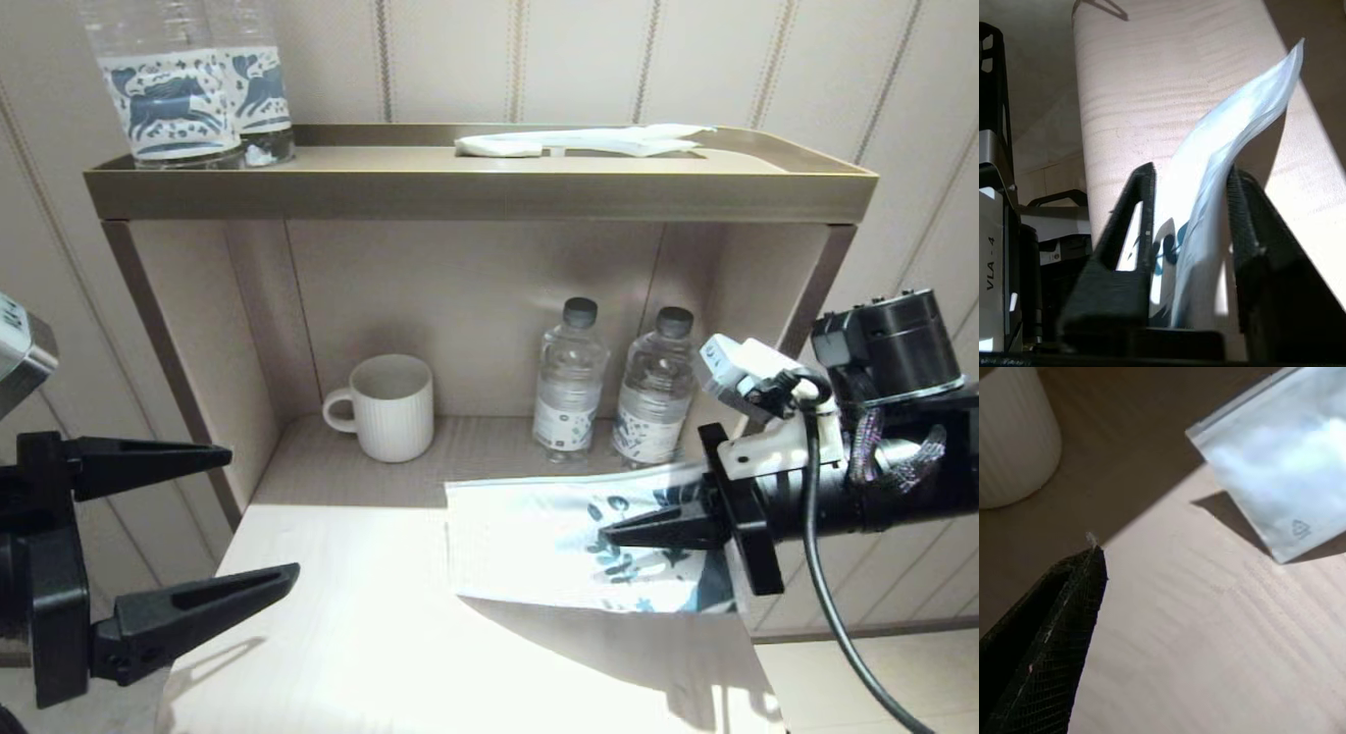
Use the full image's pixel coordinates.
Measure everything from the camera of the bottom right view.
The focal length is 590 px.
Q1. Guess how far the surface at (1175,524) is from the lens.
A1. 37.9 cm

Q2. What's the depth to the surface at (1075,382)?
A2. 45.7 cm

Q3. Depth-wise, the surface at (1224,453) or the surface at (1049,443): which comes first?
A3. The surface at (1224,453)

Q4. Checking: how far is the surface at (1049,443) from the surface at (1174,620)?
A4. 14.0 cm

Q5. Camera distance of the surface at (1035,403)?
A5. 37.0 cm

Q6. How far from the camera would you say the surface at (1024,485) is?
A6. 39.2 cm

